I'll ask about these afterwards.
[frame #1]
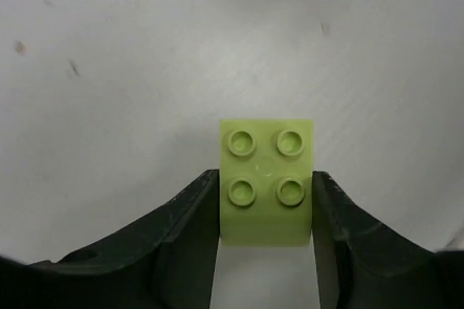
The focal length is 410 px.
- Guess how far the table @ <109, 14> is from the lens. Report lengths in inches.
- Approx. 8.0 inches.
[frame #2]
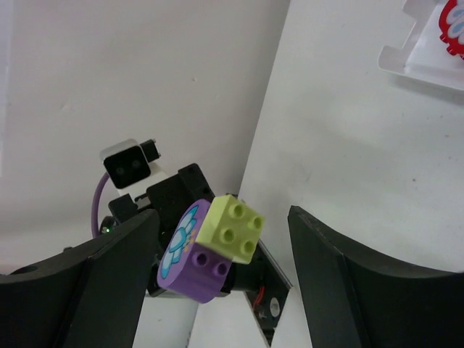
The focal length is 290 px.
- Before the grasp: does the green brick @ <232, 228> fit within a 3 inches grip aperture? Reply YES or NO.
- YES.
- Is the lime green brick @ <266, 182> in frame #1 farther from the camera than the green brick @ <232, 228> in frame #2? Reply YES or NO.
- NO.
